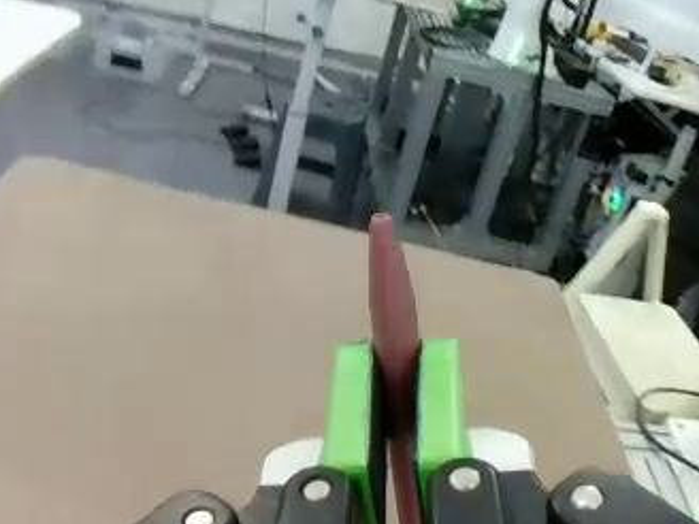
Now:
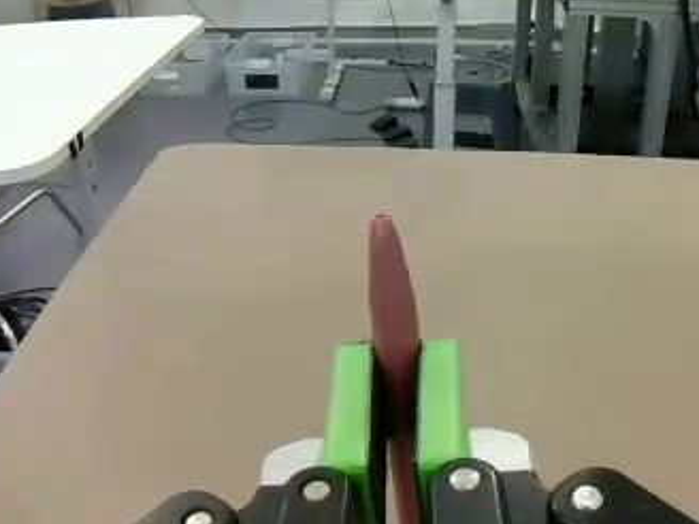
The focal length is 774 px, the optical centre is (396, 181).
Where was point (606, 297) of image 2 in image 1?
hidden
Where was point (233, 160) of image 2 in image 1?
[86, 185]
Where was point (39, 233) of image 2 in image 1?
out of view
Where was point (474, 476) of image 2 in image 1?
on the gripper
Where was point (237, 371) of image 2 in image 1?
[63, 387]
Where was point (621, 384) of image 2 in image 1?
hidden
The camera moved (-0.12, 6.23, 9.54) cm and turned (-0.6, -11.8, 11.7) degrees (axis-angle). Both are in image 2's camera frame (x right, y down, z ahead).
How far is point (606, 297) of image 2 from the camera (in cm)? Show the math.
In image 1: hidden, so can't triangulate
Depth ≈ 50.8 cm
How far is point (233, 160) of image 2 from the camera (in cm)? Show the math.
In image 1: (86, 185)
Lens distortion: too large to triangulate
Depth ≈ 69.6 cm
